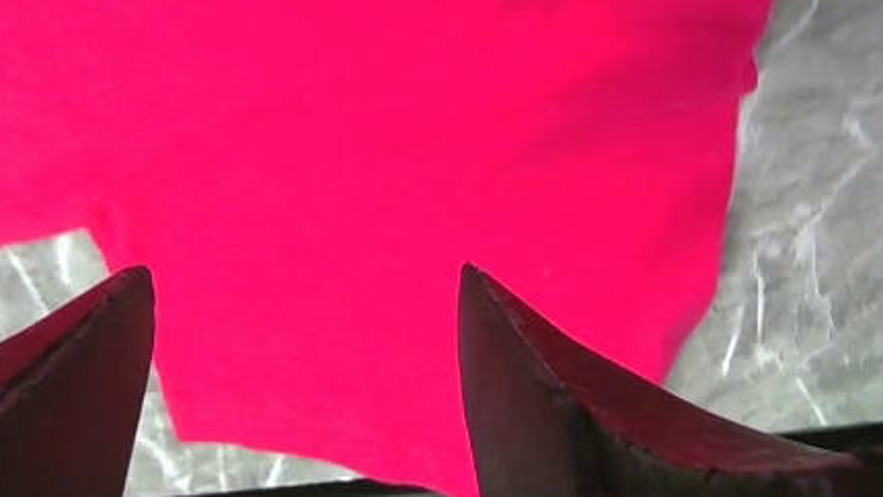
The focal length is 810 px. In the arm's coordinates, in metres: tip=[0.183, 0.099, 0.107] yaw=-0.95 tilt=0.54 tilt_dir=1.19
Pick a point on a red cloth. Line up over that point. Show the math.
Red cloth: pixel (335, 1)
Where the gripper would land: (421, 119)
Offset right in the image: about -0.026 m
Offset up in the image: about 0.034 m
Image right, in the arm's axes = (cos(yaw), sin(yaw)) = (cos(-0.95), sin(-0.95)) = (0.582, -0.813)
Image up, in the arm's axes = (-sin(yaw), cos(yaw)) = (0.813, 0.582)
Move = offset right * image right + offset up * image up = -0.026 * (0.582, -0.813) + 0.034 * (0.813, 0.582) = (0.013, 0.041) m
Target = tip + move = (0.183, 0.099) + (0.013, 0.041) = (0.196, 0.140) m
Length of the move = sqrt(0.013^2 + 0.041^2) = 0.043 m
Already lined up (within 0.02 m)? 0.043 >= 0.02, so no
